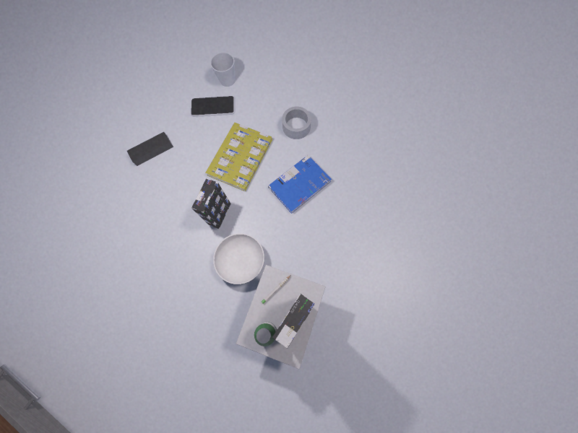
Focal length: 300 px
Q: What's the depth of the bowl at (238,258) in this frame? Answer in a sentence.
A: From the viewpoint of this photo, the bowl at (238,258) is 931 millimeters away.
Q: Identify whichever of the surface at (16,89) and the box at (293,320) lies farther from the camera. Answer in a sentence.
A: Between the surface at (16,89) and the box at (293,320), the object deeper in the scene is the surface at (16,89).
Q: Compute the depth of the phone at (212,106) in camera coordinates. Answer in a sentence.
A: The phone at (212,106) appears at a camera distance of 1091 millimeters.
Q: I want to know how far the surface at (171,192) is from the camera. Answer in a sentence.
A: In camera coordinates, the surface at (171,192) has a depth of 1005 millimeters.
Q: Of the surface at (378,317) and the surface at (352,48), which one is farther from the camera? Answer in a sentence.
A: Of the surface at (352,48) and the surface at (378,317), the camera is farther from the surface at (352,48).
Q: distance from camera to the surface at (288,356)? Answer in a sentence.
A: Seen from the camera, the surface at (288,356) lies at a depth of 721 millimeters.
